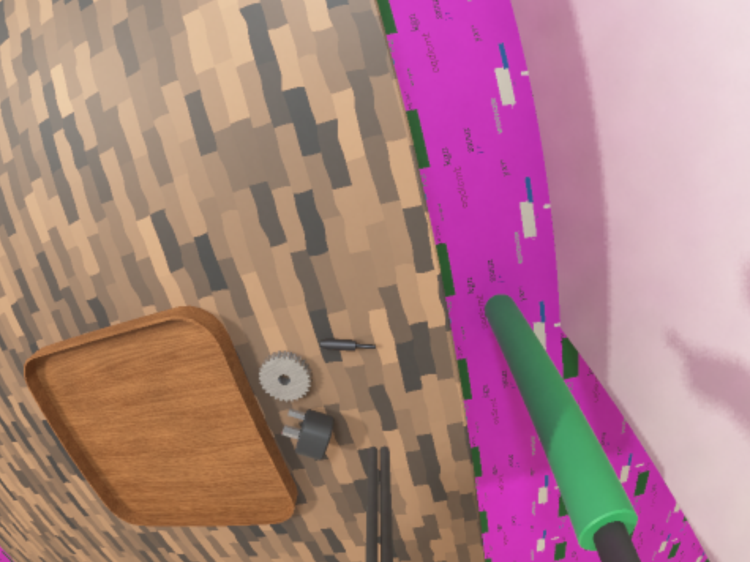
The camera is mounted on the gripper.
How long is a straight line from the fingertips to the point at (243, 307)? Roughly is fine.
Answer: 26 centimeters
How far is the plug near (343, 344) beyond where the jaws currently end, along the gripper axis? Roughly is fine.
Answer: 22 centimeters
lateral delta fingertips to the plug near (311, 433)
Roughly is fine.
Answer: left: 6 centimeters
